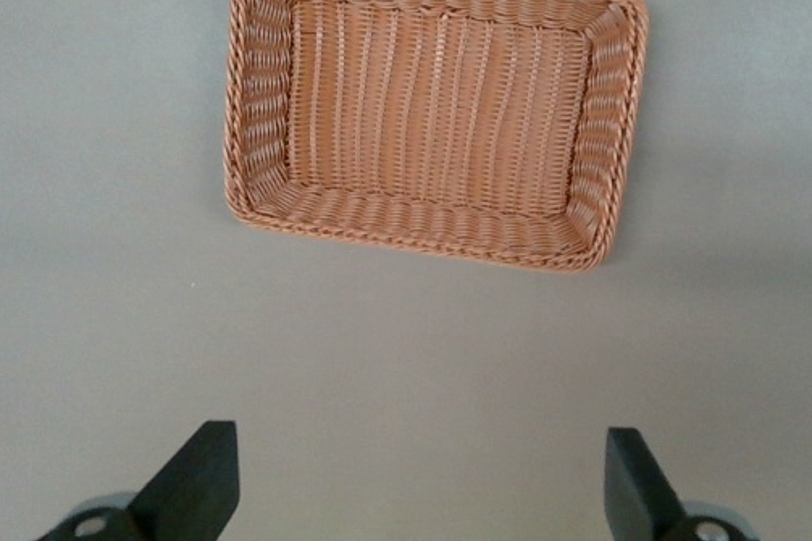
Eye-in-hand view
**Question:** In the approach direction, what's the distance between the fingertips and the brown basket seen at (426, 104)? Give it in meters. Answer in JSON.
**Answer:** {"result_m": 0.420}

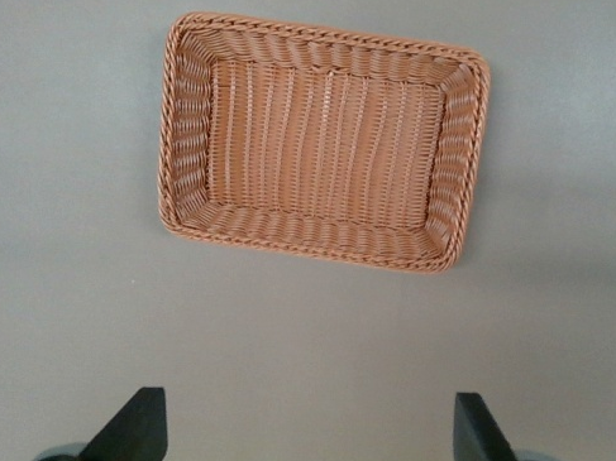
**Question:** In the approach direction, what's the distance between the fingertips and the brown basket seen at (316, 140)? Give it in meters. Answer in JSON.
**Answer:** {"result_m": 0.422}

